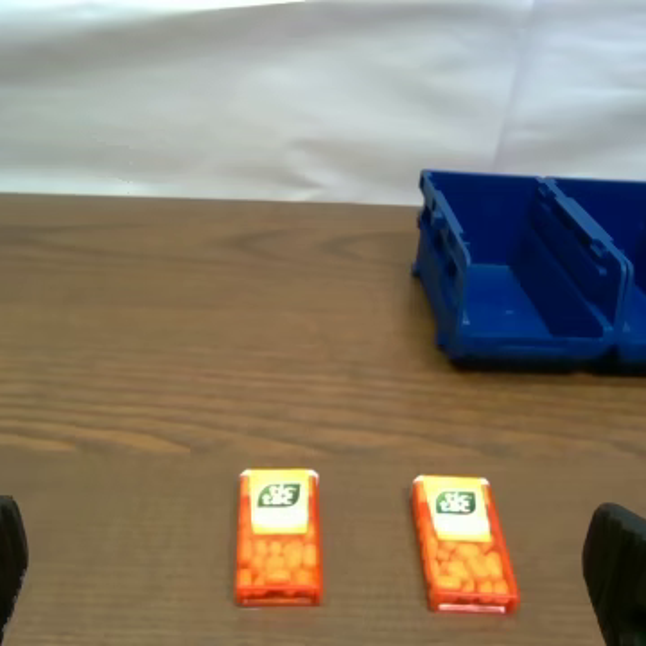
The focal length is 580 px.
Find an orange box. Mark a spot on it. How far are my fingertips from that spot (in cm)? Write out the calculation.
Where the fingertips would meet: pixel (294, 539), depth ≈ 9.6 cm
Orange box: pixel (471, 582), depth ≈ 24.9 cm
Forward = object depth - fingertip depth = 24.9 - 9.6 = 15.3 cm
Right of the fingertips ≈ 7.7 cm
Down from the fingertips ≈ 7.5 cm
Total distance = sqrt(forward^2 + right^2 + down^2) = sqrt(15.3^2 + 7.7^2 + 7.5^2) = 18.7 cm
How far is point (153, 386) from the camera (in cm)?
36.0
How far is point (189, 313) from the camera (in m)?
0.428
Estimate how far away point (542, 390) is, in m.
0.371
